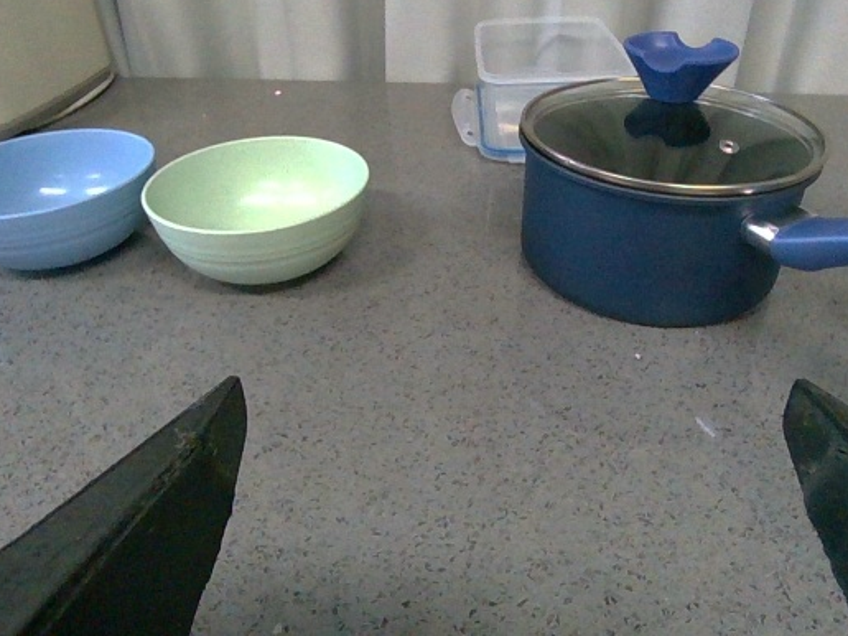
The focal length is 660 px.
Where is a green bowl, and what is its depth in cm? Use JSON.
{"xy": [252, 211], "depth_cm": 44.5}
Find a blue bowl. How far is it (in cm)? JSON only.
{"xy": [17, 191], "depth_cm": 44.5}
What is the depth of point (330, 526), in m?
0.252
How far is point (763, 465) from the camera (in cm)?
27.5
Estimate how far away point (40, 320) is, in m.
0.368
